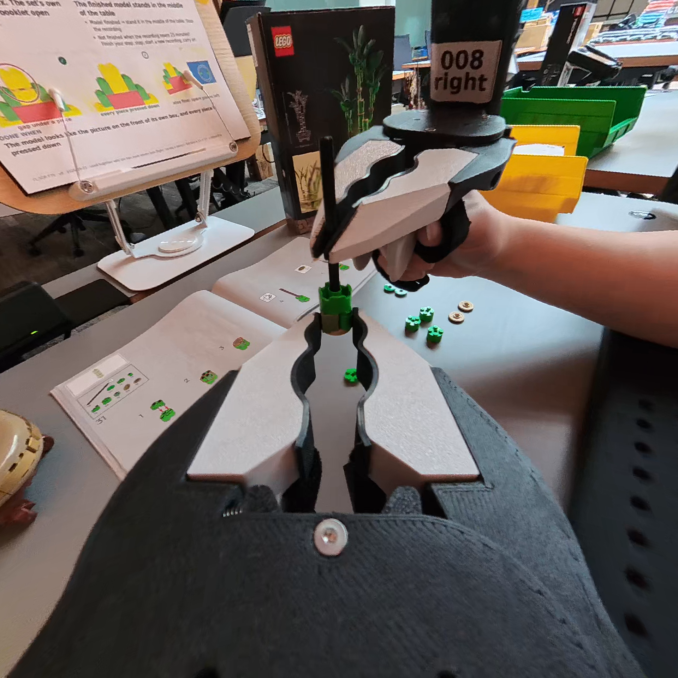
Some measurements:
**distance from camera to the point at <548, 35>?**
about 462.8 centimetres

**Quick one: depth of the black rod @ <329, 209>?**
about 11.2 centimetres

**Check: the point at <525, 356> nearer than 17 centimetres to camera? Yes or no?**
no

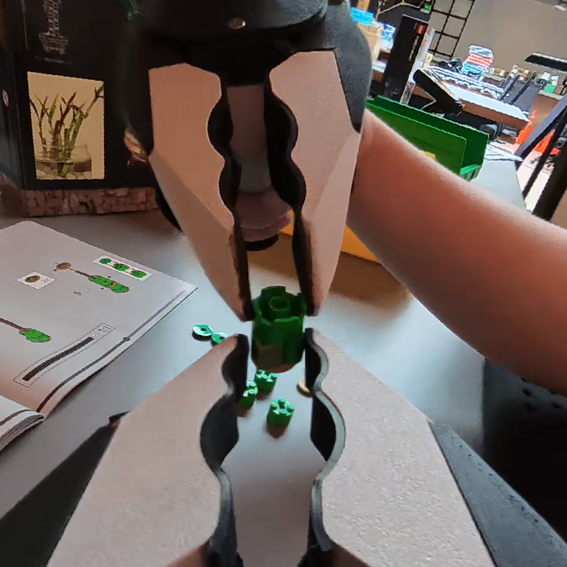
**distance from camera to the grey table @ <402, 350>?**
about 40.8 centimetres

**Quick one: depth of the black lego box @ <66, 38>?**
about 41.9 centimetres

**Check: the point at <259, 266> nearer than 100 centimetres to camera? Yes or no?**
yes

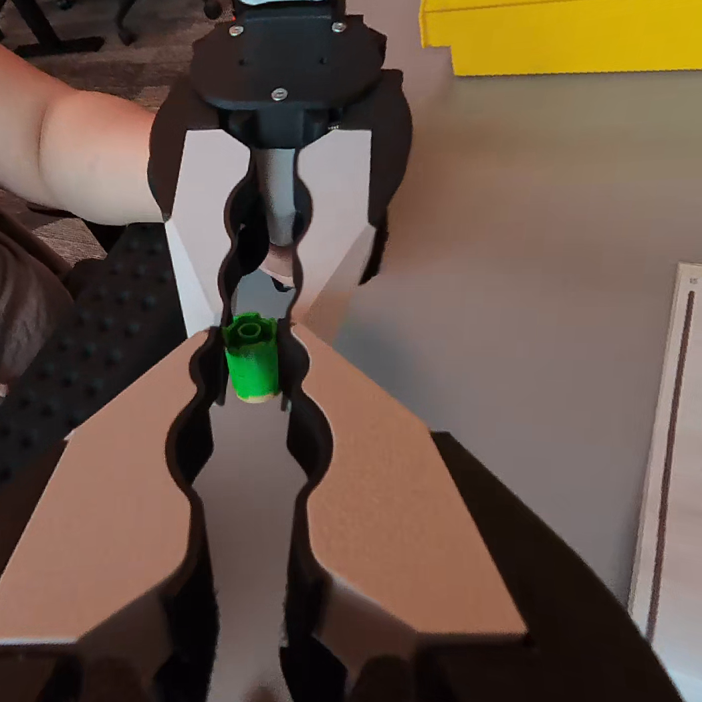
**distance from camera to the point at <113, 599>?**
about 6.2 centimetres

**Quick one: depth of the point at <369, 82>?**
about 20.2 centimetres

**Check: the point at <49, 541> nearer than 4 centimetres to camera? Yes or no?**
no

